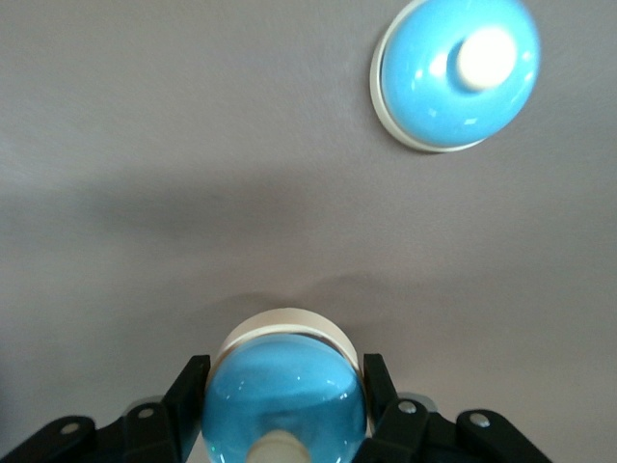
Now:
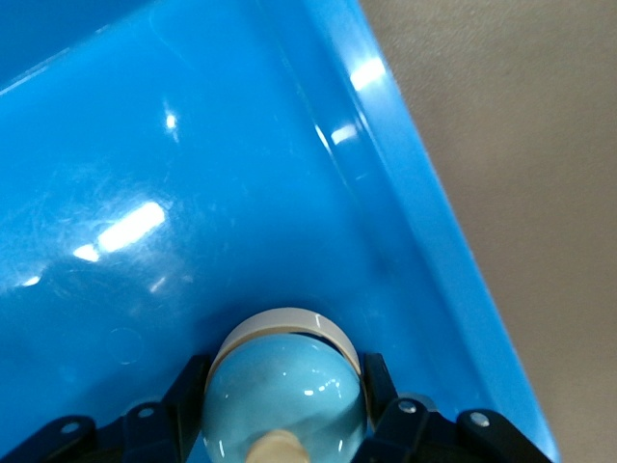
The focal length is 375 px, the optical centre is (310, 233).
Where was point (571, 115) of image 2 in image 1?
[58, 275]
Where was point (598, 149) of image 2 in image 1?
[77, 307]
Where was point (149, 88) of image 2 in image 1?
out of view
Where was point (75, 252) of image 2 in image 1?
out of view
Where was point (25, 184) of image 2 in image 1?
out of view
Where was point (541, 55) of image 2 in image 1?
[37, 224]
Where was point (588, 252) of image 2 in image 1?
[62, 376]
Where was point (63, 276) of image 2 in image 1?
out of view
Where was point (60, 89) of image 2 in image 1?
out of view
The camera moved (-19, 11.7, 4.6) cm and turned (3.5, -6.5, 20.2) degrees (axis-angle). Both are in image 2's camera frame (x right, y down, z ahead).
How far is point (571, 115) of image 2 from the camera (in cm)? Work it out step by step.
Match in image 1: (58, 275)
Lens distortion: small
Without the rotation = (58, 275) rotated by (-3.5, 6.5, -20.2) degrees = (143, 368)
Parallax in x = 143 − 571 = -428 px
Pixels from centre = 143 − 310 = -167 px
Depth = (focal length × move right − pixels from centre × move ahead) / parallax = (375 × (-19) − (-167) × 4.6) / (-428) = (-7125 − (-768.2)) / (-428) = -6356.8 / (-428) = 14.9 cm
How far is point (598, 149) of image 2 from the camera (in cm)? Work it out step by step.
Match in image 1: (77, 307)
Lens distortion: small
Without the rotation = (77, 307) rotated by (-3.5, 6.5, -20.2) degrees = (169, 392)
Parallax in x = 169 − 598 = -429 px
Pixels from centre = 169 − 310 = -141 px
Depth = (focal length × move right − pixels from centre × move ahead) / parallax = (375 × (-19) − (-141) × 4.6) / (-429) = (-7125 − (-648.6)) / (-429) = -6476.4 / (-429) = 15.1 cm
